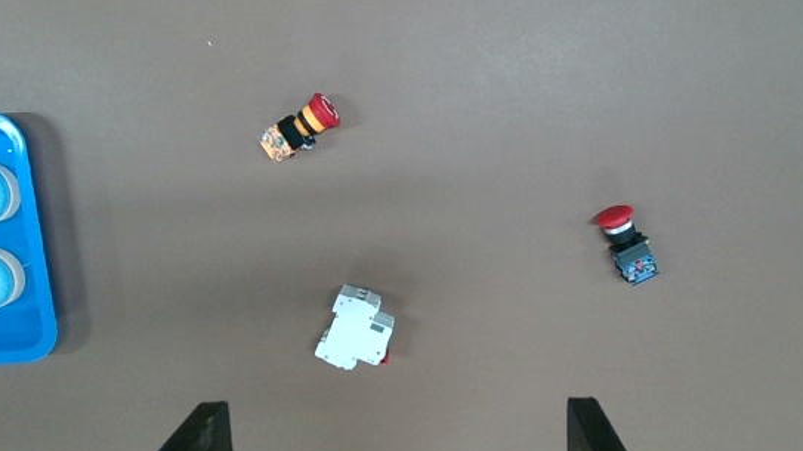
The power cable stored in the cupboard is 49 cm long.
Input: Give the depth of the white breaker at [358, 329] relative to the camera. Answer in cm. Number only.
Output: 59
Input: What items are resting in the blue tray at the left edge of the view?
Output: Two round white-rimmed objects
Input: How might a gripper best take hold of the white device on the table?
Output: Grip it gently by opposite sides of its body
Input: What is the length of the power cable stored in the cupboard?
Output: The power cable is 49 cm long.
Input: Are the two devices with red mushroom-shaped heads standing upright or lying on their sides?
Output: Both devices are lying on their sides.
Input: Can I get the width of the white breaker at [358, 329], in cm? Number only.
Output: 6
